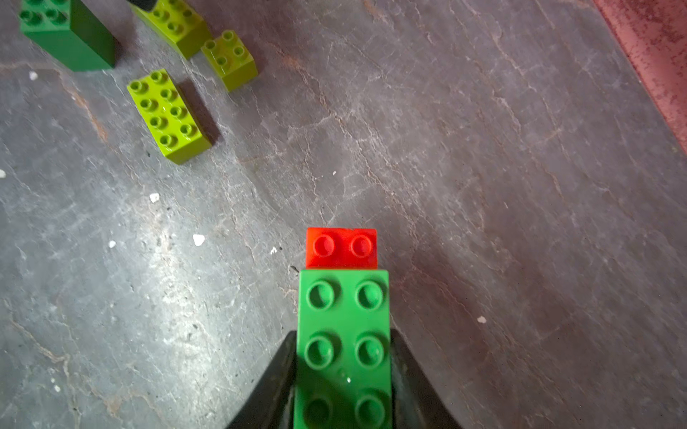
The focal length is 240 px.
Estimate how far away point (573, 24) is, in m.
0.267
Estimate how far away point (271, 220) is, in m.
0.201
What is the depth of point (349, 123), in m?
0.222
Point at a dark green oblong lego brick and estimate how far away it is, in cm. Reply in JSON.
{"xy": [344, 338], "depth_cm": 8.5}
